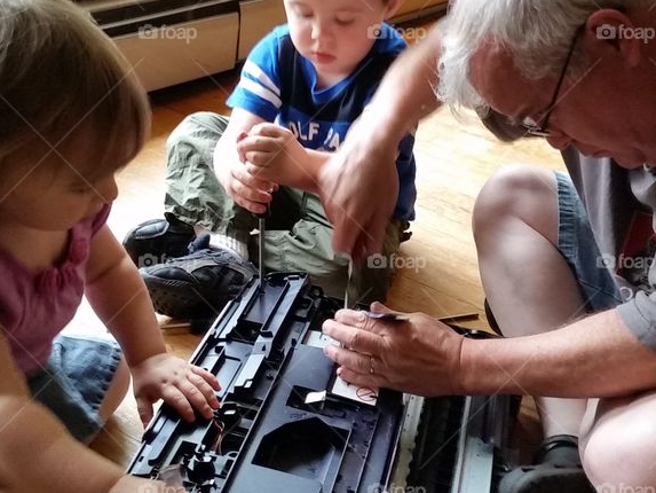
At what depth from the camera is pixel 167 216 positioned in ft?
4.38

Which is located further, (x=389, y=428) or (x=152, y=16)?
(x=152, y=16)

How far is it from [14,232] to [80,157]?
4.7 inches

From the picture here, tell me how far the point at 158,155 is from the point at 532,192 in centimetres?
81

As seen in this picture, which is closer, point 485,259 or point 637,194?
point 637,194

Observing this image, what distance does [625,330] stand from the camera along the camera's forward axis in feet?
2.49

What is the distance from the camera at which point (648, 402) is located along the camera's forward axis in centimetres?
77

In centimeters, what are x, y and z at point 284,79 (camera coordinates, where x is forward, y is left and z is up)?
(130, 7, 27)

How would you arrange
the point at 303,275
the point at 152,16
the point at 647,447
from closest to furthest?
the point at 647,447 → the point at 303,275 → the point at 152,16

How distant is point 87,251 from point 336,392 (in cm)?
31

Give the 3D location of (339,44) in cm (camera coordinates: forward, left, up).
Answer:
(120, -2, 31)

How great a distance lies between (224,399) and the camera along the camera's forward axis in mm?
867

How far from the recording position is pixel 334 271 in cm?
123

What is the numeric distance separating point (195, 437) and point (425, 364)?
256 millimetres

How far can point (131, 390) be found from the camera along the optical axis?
111 cm

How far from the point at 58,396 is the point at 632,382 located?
1.97 feet

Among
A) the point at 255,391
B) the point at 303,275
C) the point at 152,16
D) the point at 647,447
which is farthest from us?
the point at 152,16

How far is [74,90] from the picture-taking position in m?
0.67

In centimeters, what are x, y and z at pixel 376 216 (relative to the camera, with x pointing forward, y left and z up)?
(96, -6, 4)

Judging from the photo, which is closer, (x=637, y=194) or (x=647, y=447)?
(x=647, y=447)

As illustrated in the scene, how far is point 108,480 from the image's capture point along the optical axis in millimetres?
674

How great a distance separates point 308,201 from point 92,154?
26.1 inches

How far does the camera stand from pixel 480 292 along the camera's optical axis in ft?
4.46
